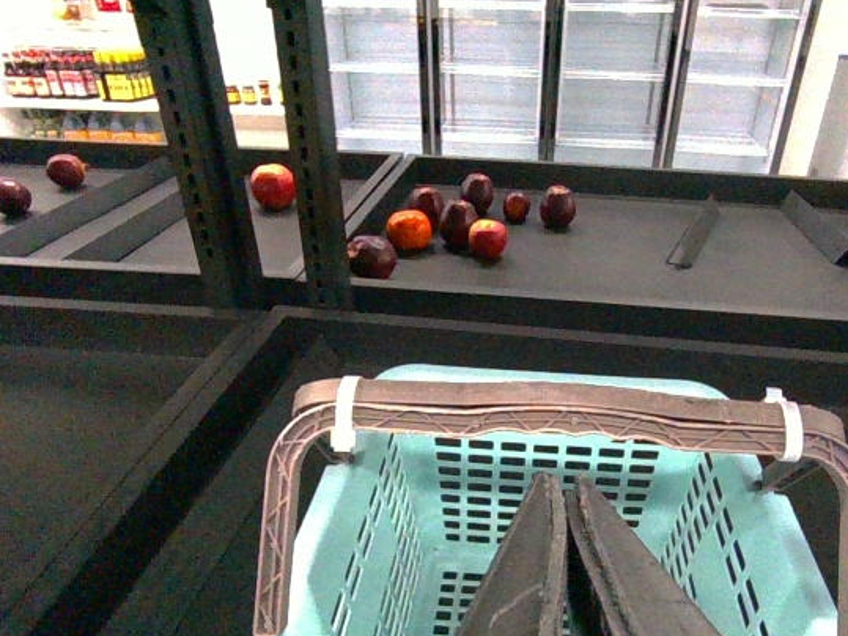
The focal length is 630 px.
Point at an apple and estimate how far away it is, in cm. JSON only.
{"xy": [488, 233], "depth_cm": 119.3}
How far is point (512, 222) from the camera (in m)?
1.395
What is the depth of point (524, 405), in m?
0.290
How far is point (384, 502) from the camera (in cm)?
46.5
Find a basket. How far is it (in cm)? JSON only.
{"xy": [400, 532], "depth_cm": 50.2}
